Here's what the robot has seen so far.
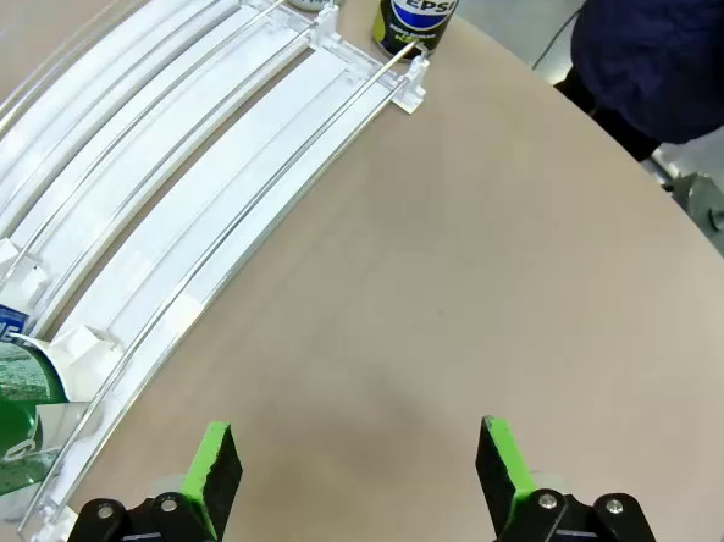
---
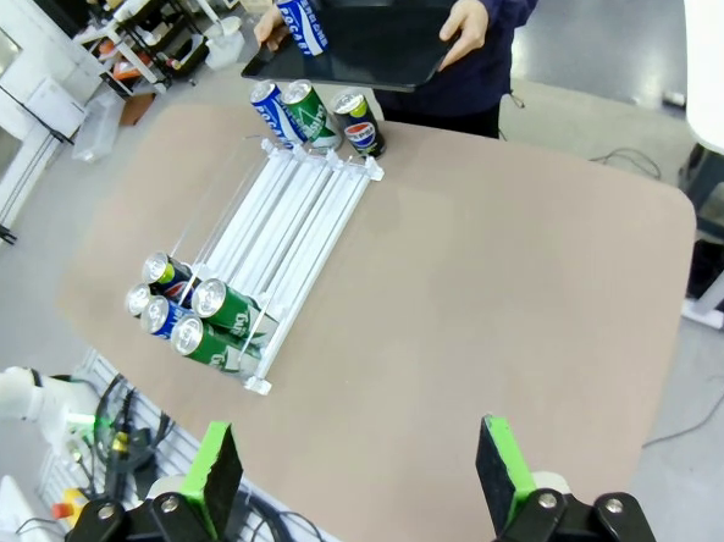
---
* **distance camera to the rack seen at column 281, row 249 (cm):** 67.5
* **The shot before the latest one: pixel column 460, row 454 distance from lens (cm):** 24.4
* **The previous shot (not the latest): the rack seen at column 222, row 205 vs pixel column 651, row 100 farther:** pixel column 651, row 100
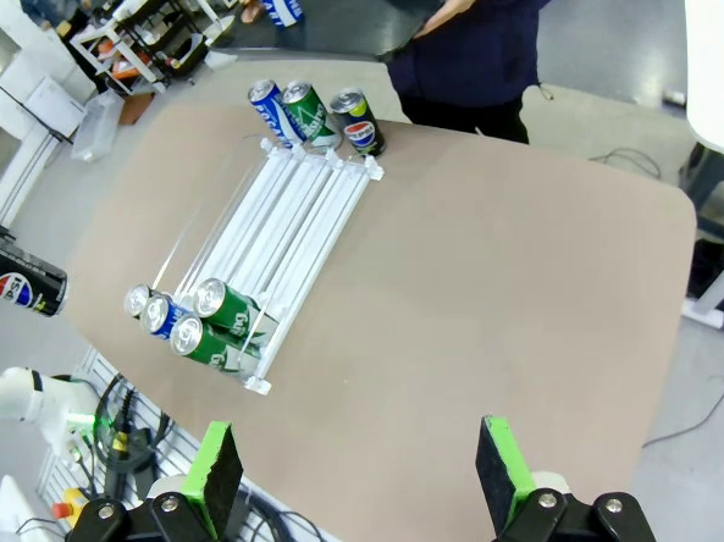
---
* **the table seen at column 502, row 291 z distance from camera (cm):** 53.2
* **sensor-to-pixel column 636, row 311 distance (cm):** 45.9
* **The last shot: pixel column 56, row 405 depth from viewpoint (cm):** 77.4
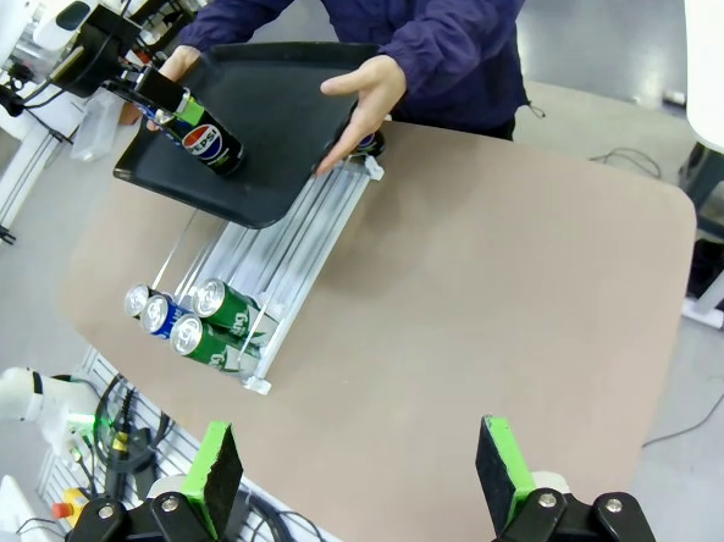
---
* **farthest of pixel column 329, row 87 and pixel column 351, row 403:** pixel column 351, row 403
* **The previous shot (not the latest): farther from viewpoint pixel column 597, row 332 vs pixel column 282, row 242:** pixel column 282, row 242
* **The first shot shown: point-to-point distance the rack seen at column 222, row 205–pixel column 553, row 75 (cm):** 169.1
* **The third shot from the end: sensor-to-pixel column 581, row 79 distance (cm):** 169.4
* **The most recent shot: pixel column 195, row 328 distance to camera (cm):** 49.5
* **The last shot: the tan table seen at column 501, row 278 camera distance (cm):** 53.9
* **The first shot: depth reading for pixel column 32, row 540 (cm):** 18.5
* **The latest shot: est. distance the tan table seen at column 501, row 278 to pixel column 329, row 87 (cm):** 31.0
